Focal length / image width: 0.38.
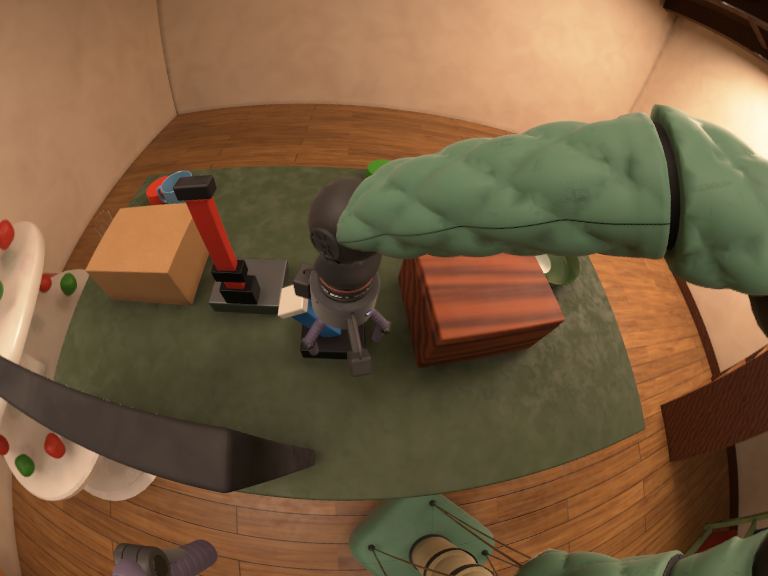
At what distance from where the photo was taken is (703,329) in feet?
5.983

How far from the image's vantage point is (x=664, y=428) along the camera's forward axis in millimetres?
1299

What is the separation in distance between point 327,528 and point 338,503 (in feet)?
0.436

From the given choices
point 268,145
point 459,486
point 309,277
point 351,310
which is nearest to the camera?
point 351,310

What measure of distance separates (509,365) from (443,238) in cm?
52.7

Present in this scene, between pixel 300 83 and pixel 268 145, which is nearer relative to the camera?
pixel 268 145

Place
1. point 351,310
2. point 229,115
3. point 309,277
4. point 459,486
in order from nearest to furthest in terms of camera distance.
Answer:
point 351,310 < point 309,277 < point 459,486 < point 229,115

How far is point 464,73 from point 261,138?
7.667ft

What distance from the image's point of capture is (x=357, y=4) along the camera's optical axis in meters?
1.932

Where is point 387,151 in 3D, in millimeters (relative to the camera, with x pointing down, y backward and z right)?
(-1230, -2441, 32)

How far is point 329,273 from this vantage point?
0.265 m

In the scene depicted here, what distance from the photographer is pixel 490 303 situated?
488mm

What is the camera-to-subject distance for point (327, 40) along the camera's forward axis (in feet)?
7.417

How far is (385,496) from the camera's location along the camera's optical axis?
420mm

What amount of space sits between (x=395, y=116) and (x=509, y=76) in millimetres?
1494

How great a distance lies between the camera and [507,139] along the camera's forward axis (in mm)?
125

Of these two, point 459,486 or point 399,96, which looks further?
point 399,96

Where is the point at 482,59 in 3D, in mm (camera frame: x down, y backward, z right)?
(-2566, -2450, 1106)

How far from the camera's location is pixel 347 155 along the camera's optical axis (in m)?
2.325

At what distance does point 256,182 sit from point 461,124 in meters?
3.108

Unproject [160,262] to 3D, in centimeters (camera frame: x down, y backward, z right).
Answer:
(-5.0, -45.9, -44.1)

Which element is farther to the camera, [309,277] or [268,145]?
[268,145]

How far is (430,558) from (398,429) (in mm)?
602
